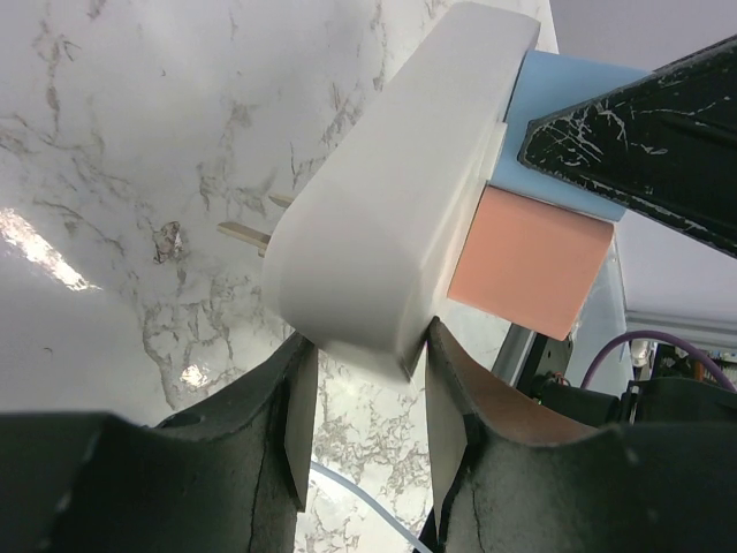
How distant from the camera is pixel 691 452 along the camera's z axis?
0.106ft

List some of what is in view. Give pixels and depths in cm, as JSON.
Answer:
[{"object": "orange plug", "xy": [530, 259], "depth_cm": 15.2}, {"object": "blue plug", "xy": [553, 98], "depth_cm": 13.1}, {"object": "socket", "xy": [392, 219], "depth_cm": 9.4}]

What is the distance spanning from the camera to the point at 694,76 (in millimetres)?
108

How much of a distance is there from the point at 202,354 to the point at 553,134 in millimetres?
127

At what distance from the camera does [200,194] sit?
5.66 inches

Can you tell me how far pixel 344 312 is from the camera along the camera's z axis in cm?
9.6

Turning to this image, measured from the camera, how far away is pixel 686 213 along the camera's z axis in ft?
0.385

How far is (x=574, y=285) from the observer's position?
0.149m

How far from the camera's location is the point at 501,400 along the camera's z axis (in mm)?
85

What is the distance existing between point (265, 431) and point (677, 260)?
0.637 metres

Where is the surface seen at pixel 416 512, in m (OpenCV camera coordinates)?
(0.024, 0.136, 0.261)

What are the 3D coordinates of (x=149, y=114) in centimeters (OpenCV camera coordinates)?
(-6.5, -4.7, 13.0)

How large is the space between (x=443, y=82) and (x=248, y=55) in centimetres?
7.1

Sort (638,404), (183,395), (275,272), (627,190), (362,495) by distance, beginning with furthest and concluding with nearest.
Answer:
(638,404) → (362,495) → (183,395) → (627,190) → (275,272)

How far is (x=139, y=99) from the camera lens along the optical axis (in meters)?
0.127

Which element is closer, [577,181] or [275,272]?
[275,272]

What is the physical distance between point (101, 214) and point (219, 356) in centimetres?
5.8

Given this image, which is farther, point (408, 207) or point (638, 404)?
point (638, 404)
